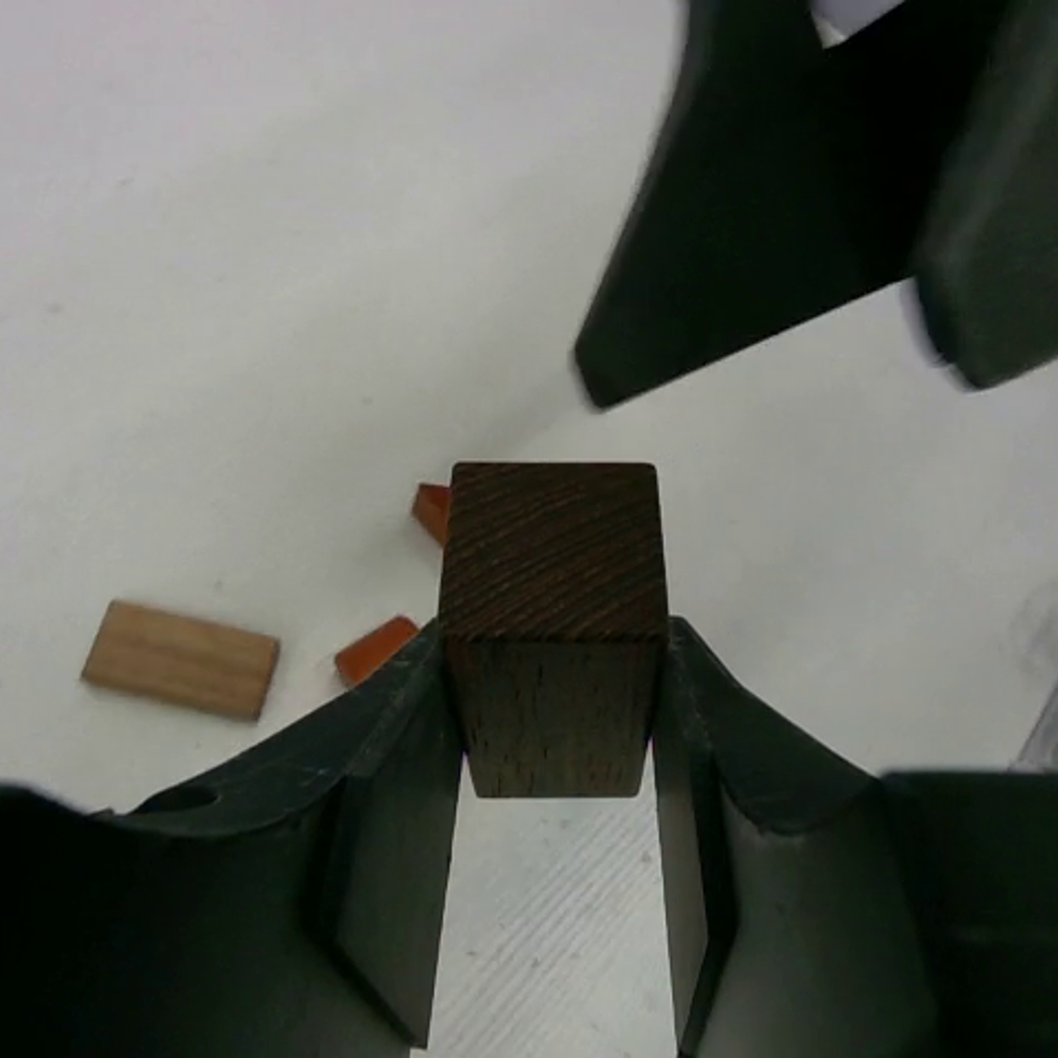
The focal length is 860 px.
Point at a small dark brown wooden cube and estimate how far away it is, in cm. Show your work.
Location: (552, 616)
Edge pixels: (441, 630), (666, 630)
Apparent size = 666 - 441 = 225 px
Real size: about 3.1 cm
Distance = focal length * real size / apparent size = 860 * 3.1 / 225 = 11.8 cm
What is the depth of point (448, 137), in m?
0.467
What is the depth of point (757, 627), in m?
0.408
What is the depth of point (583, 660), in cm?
12.2
